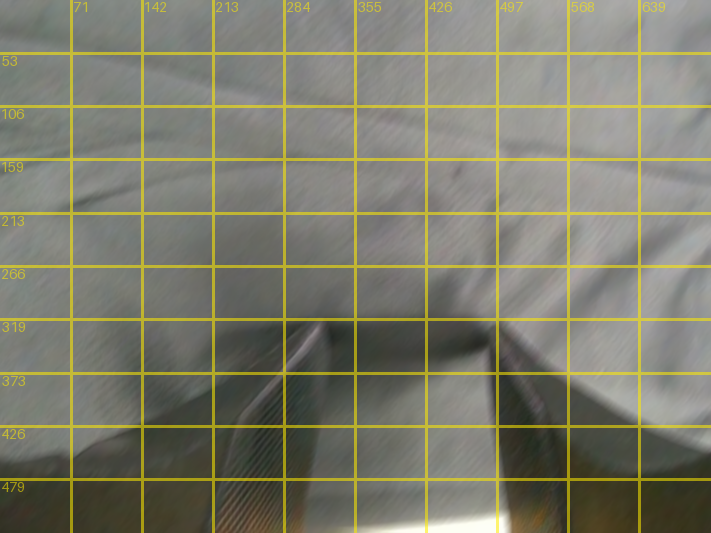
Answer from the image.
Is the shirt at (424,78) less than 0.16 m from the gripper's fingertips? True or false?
true

